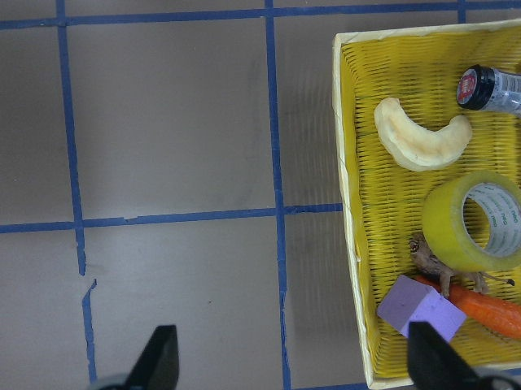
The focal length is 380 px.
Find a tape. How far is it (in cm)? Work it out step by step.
Location: (444, 229)
Edge pixels: (471, 172), (471, 273)
Size in the image = 273 - 172 = 101 px
True size: about 11.0 cm
Depth = focal length * true size / size in the image = 380 * 11.0 / 101 = 41.4 cm
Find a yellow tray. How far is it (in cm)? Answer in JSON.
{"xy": [352, 203], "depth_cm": 40.5}
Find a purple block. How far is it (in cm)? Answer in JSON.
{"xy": [421, 306], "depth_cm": 40.5}
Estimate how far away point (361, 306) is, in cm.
40.3
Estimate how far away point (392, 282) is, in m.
0.46
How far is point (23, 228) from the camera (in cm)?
45.0
